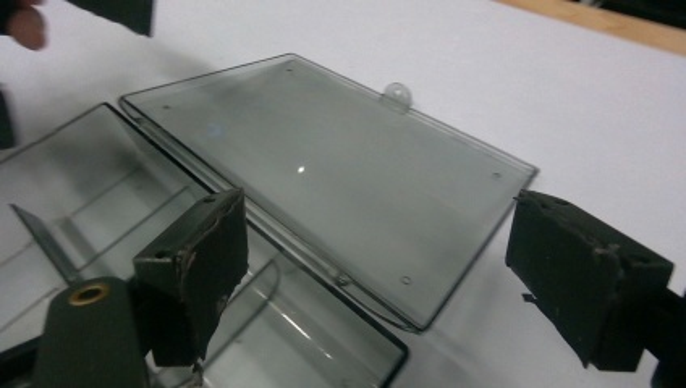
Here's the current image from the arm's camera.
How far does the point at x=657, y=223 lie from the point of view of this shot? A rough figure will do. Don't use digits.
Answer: seventeen centimetres
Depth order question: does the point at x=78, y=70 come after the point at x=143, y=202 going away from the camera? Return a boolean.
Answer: true
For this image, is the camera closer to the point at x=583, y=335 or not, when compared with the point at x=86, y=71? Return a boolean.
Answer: true
